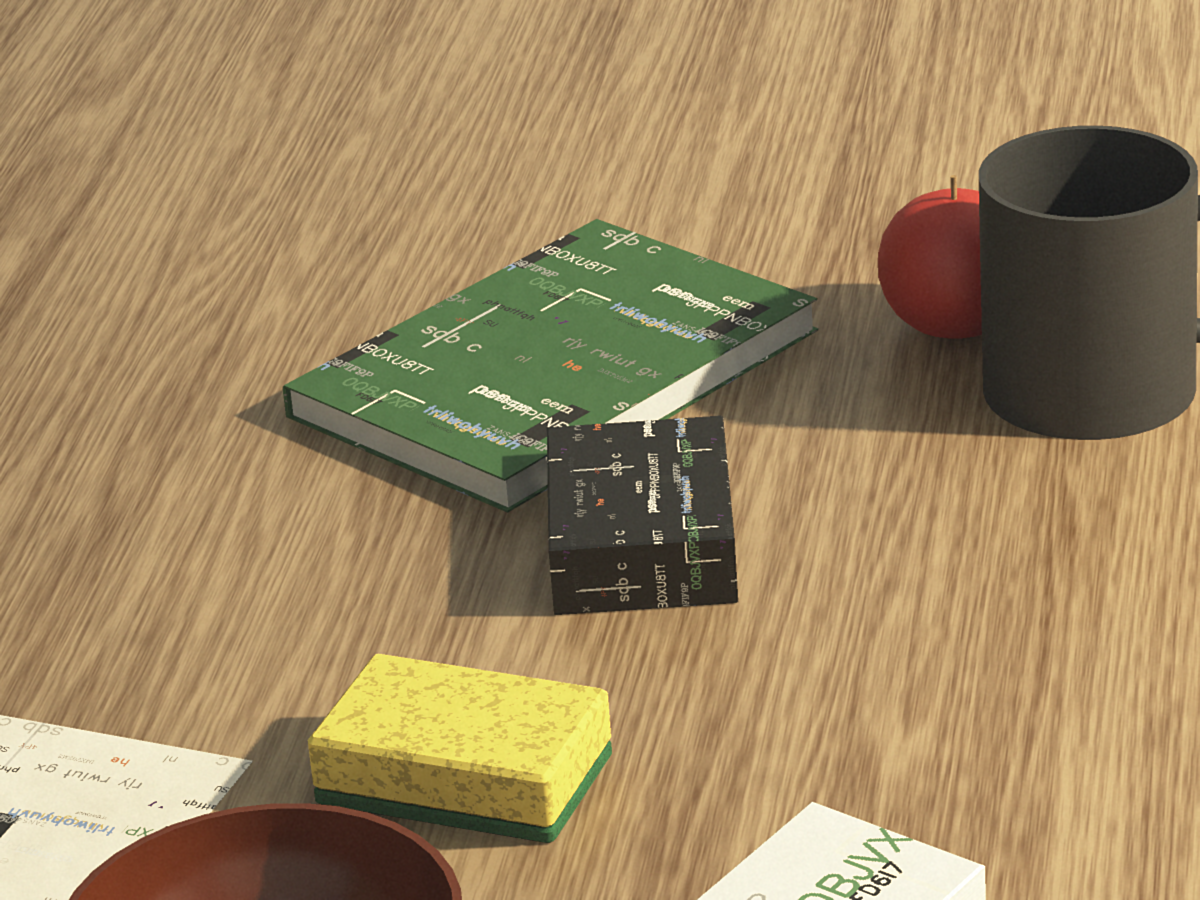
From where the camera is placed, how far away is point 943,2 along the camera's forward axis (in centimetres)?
194.5

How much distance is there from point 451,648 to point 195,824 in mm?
192

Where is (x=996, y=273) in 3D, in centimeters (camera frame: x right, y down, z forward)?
(15.5, -6.9, 155.2)

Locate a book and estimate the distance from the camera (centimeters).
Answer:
(548, 359), 161.9 centimeters

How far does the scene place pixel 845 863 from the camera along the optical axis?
120.1 centimetres

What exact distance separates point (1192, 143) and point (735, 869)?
0.683 meters

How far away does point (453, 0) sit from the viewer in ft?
6.523

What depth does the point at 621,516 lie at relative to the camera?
4.851 feet

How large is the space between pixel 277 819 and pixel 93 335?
44.9 cm

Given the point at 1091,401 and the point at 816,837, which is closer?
the point at 816,837

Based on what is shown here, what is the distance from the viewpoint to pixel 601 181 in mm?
1796

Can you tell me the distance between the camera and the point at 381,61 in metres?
1.929

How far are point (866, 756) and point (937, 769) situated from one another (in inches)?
1.03

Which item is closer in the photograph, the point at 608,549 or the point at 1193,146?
the point at 608,549

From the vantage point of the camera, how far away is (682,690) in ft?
4.680

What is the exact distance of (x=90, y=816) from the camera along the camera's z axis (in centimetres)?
138.2

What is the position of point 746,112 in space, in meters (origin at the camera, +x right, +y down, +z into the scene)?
(0.068, -0.157, 1.850)

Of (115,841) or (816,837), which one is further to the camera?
(115,841)
